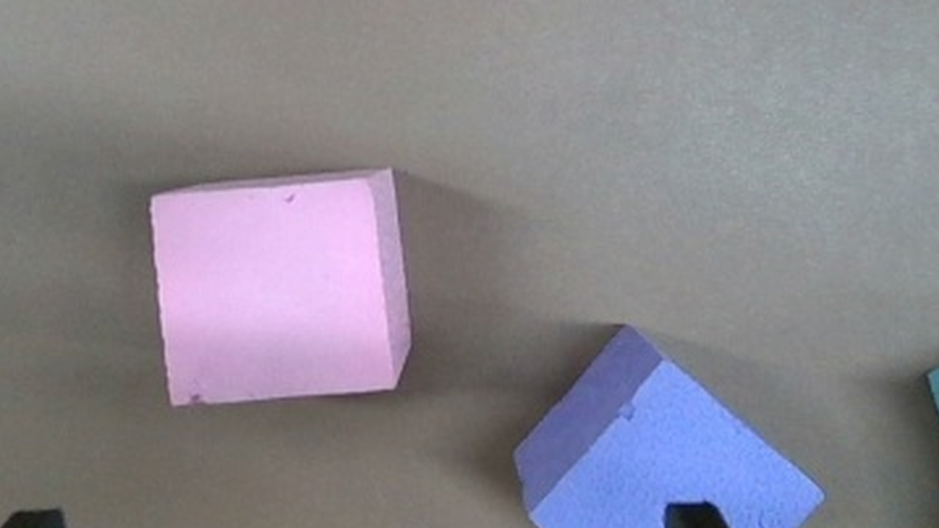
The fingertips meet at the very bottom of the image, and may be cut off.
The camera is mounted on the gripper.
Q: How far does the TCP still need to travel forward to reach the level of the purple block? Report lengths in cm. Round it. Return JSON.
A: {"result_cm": 11}
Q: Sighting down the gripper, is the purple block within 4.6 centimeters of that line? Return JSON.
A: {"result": false}
